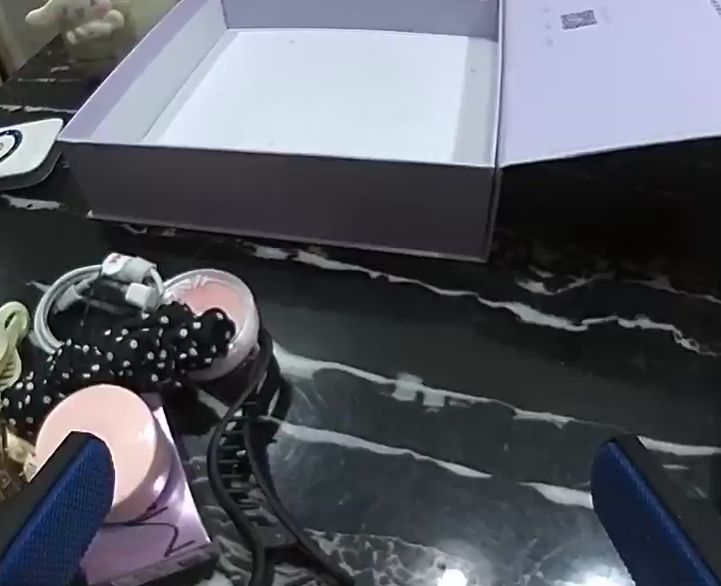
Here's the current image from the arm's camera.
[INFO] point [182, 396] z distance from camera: 23.8 cm
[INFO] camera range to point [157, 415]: 21.6 cm
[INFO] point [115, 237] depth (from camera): 29.9 cm
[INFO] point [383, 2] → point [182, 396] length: 31.2 cm
